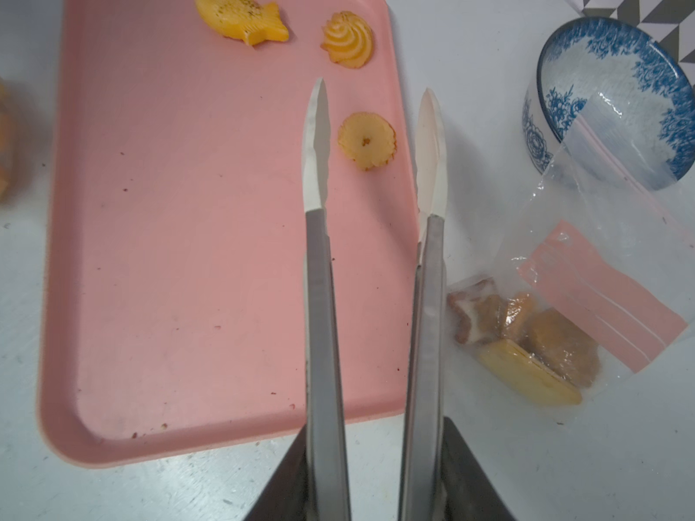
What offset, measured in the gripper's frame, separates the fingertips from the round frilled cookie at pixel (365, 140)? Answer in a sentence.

Move the gripper 0.004 meters to the right, 0.073 meters up and 0.171 meters forward.

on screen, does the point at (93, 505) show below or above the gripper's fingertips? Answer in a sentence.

In the image, the point at (93, 505) is below the gripper's fingertips.

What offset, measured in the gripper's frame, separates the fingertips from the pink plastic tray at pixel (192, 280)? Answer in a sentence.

Move the gripper 0.105 meters to the left, 0.002 meters up and 0.096 meters forward.

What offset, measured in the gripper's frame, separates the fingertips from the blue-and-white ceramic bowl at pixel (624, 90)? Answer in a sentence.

Move the gripper 0.221 meters to the right, 0.107 meters up and 0.224 meters forward.

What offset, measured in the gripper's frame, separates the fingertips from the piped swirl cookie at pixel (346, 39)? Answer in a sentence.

Move the gripper 0.011 meters to the left, 0.137 meters up and 0.211 meters forward.

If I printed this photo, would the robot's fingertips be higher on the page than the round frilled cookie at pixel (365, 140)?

No.

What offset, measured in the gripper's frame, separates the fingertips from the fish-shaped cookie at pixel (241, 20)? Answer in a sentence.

Move the gripper 0.088 meters to the left, 0.146 meters up and 0.201 meters forward.

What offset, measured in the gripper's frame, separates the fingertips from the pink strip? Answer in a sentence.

Move the gripper 0.128 meters to the right, 0.002 meters up and 0.073 meters forward.

